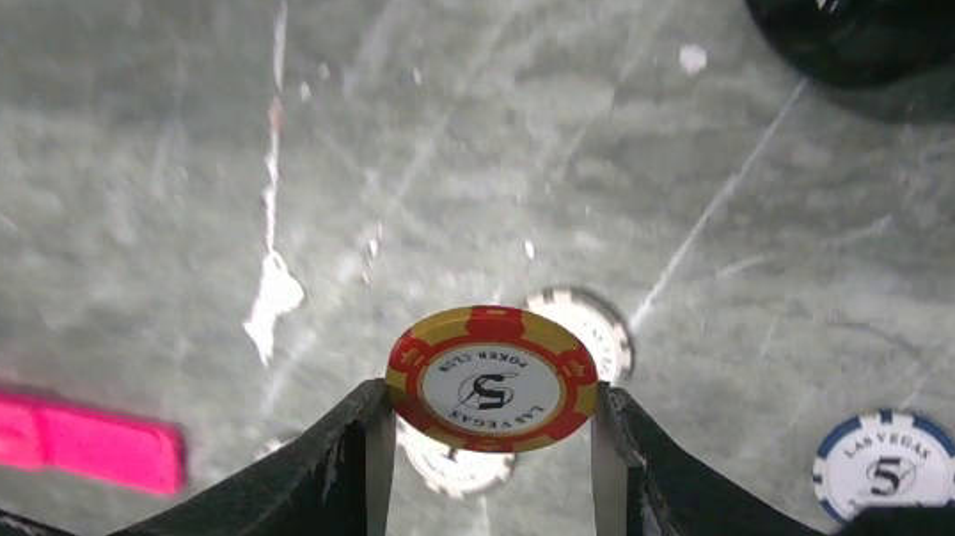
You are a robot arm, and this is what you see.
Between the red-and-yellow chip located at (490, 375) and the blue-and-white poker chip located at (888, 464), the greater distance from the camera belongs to the blue-and-white poker chip.
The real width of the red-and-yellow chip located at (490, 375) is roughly 4cm.
